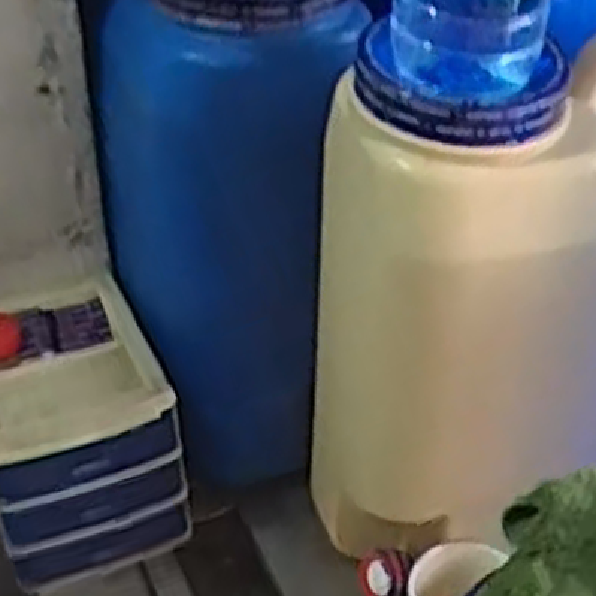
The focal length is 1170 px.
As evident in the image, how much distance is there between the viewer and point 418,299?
2.251 ft

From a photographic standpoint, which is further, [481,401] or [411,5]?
[481,401]

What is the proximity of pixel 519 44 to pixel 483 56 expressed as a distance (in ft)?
0.071

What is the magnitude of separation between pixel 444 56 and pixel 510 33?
0.044 m

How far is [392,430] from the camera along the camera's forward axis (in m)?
0.770

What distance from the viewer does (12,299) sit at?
3.100 ft

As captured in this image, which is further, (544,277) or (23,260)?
(23,260)

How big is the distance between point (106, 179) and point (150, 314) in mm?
108

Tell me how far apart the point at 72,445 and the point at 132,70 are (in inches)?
10.18

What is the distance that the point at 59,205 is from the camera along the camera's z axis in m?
0.916

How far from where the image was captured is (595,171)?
64.7 centimetres

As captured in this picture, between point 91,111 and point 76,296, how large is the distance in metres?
0.160

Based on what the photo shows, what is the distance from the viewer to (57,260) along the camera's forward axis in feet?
3.118

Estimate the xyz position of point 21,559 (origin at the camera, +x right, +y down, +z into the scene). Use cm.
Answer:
(-20.6, 19.5, 88.2)

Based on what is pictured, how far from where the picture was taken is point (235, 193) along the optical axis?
2.660 feet

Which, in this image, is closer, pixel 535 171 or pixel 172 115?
pixel 535 171

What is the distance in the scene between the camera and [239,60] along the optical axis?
757 millimetres

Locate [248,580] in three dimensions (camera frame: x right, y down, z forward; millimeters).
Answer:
(-42, 237, 978)

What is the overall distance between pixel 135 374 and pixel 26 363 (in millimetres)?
88

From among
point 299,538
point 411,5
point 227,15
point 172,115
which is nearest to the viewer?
point 411,5

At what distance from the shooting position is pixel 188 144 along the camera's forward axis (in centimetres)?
81.6

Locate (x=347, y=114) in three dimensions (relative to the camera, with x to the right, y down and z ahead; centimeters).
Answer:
(2.9, -10.6, 69.3)

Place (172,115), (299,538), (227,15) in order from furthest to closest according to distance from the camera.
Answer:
1. (299,538)
2. (172,115)
3. (227,15)
